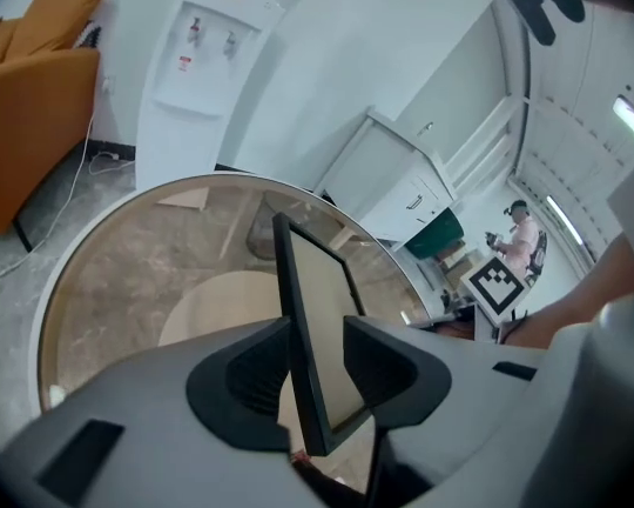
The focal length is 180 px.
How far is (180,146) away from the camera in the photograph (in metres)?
0.445

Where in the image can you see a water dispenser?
[191,67]

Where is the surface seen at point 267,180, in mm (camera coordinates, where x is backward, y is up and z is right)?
(-330, 147, -101)

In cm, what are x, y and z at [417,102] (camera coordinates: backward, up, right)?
(-105.2, 123.4, 85.3)

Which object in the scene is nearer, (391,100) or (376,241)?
(376,241)

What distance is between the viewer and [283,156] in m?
0.978

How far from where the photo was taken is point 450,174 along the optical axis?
80.48 inches

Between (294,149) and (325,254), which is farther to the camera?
(294,149)

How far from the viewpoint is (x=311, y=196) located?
40.2 centimetres

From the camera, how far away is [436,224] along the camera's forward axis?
5.568 ft

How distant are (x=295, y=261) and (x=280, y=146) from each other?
3.304 ft

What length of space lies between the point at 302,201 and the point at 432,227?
1898 millimetres

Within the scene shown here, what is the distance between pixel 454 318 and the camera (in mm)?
159

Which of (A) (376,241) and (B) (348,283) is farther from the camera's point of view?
(A) (376,241)

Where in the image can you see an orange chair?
(20,114)

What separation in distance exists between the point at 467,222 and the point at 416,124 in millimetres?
4472

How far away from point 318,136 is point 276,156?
0.948 ft

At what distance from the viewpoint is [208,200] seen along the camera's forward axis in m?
0.268

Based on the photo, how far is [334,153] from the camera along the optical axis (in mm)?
1088
